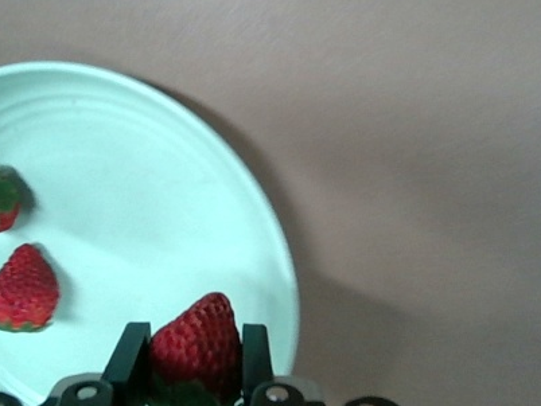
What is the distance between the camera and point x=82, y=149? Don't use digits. nine inches
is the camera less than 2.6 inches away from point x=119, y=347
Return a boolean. false
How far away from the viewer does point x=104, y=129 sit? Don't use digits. nine inches
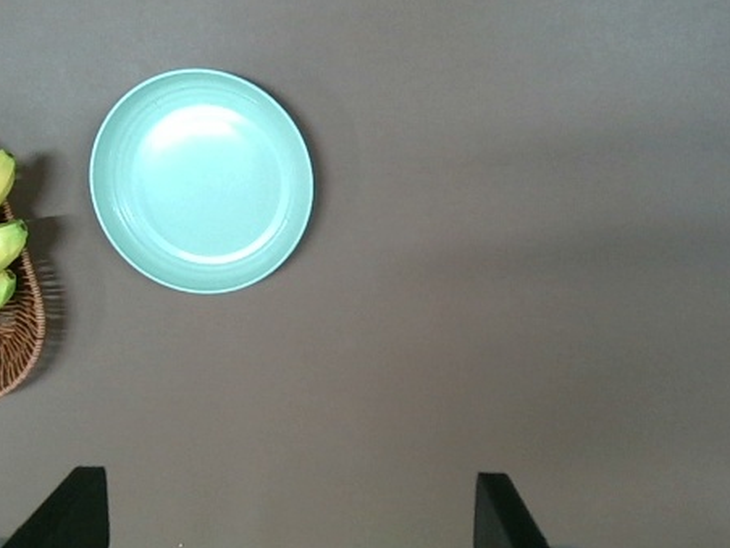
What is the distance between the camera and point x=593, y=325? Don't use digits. twenty-four inches
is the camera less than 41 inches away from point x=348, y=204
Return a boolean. true
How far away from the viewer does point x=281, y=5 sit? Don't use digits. twenty-one inches
